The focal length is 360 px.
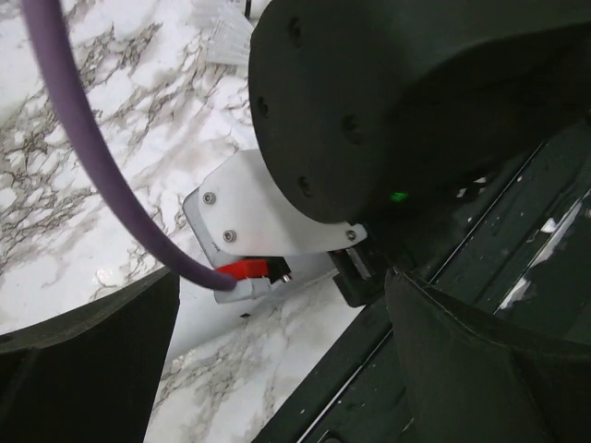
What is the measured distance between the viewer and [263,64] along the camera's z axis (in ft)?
0.32

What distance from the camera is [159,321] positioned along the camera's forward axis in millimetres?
125

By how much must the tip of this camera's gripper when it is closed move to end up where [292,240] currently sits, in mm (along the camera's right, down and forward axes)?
(4, -13, 5)

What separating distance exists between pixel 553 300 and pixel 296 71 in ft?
1.23

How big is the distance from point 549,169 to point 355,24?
15.52 inches

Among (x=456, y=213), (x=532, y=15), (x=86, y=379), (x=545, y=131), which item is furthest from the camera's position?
(x=456, y=213)

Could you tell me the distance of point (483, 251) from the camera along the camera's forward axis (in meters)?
0.36

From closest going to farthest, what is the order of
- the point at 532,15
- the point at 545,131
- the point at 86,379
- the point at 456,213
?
the point at 532,15 < the point at 86,379 < the point at 545,131 < the point at 456,213

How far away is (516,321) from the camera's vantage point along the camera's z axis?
0.34 meters

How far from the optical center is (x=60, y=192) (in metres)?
0.38

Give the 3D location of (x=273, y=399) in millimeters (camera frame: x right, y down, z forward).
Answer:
(-23, 164, 341)

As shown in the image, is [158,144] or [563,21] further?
[158,144]

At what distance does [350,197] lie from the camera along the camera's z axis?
86 millimetres

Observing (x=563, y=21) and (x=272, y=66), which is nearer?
(x=563, y=21)

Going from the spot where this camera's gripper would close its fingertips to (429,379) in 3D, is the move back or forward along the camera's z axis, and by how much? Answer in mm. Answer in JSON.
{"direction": "back", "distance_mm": 49}

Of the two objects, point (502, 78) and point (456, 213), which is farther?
point (456, 213)

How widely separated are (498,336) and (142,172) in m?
0.38

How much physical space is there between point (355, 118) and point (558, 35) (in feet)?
0.13

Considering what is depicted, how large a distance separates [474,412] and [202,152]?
35.8 centimetres

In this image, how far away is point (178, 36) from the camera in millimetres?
408

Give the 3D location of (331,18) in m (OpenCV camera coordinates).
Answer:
(0.007, -0.040, 0.070)

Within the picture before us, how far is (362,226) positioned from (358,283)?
0.03m

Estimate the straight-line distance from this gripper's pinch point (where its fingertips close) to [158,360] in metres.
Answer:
0.06

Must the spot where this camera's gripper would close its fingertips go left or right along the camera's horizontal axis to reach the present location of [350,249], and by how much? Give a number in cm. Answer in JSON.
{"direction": "right", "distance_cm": 3.3}

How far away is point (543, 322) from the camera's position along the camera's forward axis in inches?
13.44

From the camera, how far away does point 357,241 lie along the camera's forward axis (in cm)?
18.0

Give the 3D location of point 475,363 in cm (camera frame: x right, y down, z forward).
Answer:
(3.7, 2.8, 7.4)
